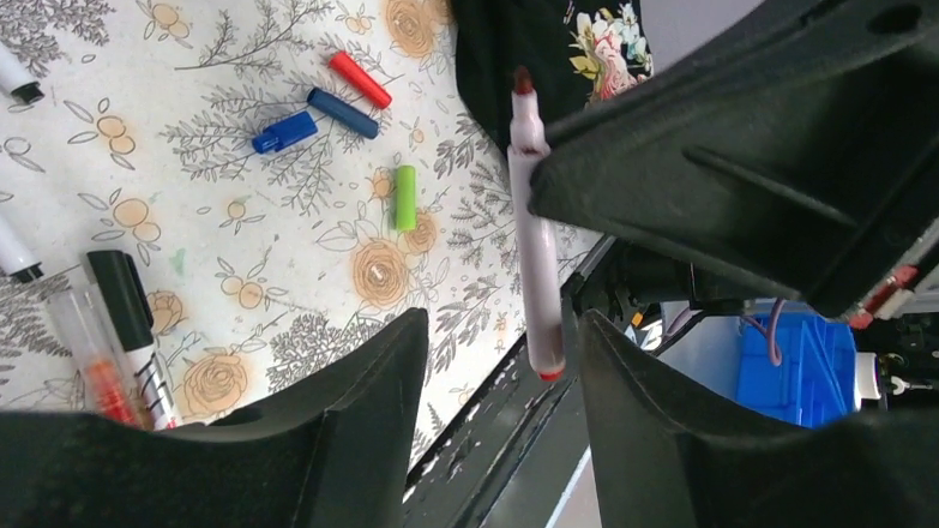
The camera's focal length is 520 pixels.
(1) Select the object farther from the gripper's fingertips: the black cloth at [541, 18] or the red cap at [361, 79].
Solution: black cloth
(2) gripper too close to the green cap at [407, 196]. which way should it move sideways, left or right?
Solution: right
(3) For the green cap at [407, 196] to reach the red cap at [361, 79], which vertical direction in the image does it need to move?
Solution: up
